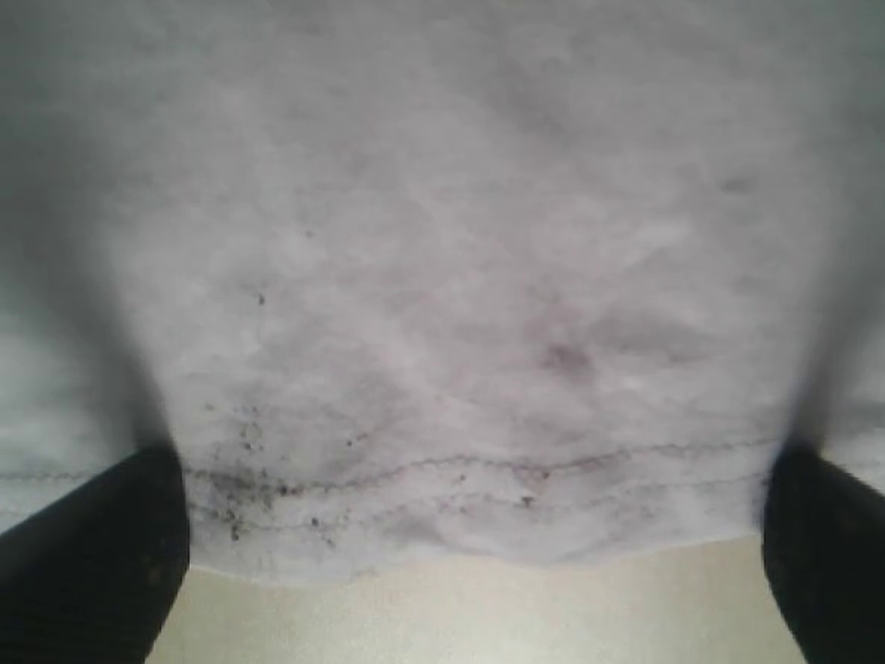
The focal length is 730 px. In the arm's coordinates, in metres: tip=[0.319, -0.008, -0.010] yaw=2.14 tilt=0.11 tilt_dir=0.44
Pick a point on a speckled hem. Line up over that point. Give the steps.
Speckled hem: at (478, 478)
Where the gripper would land: (483, 493)
Gap right in the picture ≈ -0.001 m
Gap up in the picture ≈ 0.003 m
Picture right, in the arm's axes = (cos(yaw), sin(yaw)) = (cos(2.14), sin(2.14)) = (-0.539, 0.842)
Picture up, in the arm's axes = (-sin(yaw), cos(yaw)) = (-0.842, -0.539)
Move = gap right × picture right + gap up × picture up = -0.001 × (-0.539, 0.842) + 0.003 × (-0.842, -0.539) = (-0.002, -0.002) m
Goal = tip + move = (0.319, -0.008) + (-0.002, -0.002) = (0.317, -0.010) m
Length of the move = √((-0.002)² + (-0.002)²) = 0.003 m
Lined up to begin with (within 0.02 m)? 0.003 < 0.02, so yes
